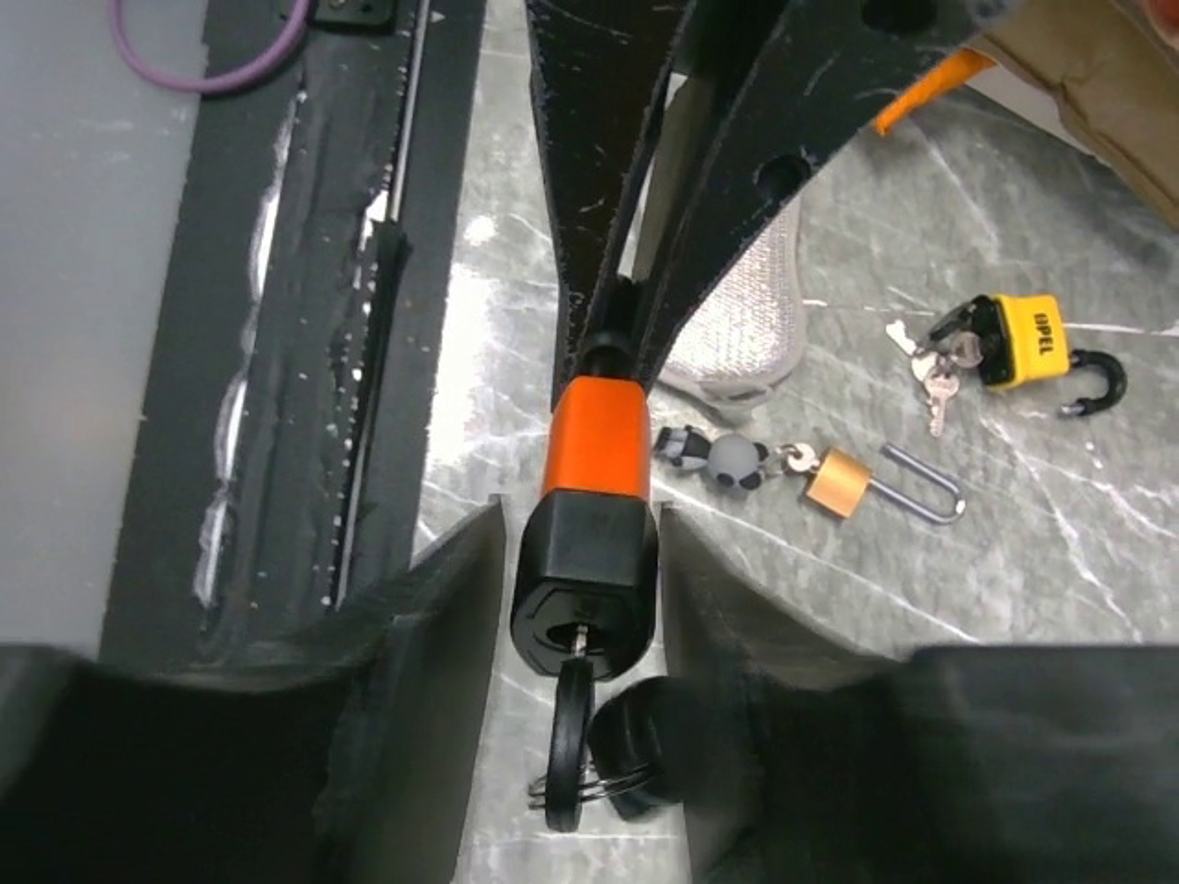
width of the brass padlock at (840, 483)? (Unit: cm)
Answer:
Something like 2.8 centimetres.
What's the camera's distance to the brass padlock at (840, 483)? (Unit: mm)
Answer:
Looks like 376 millimetres.
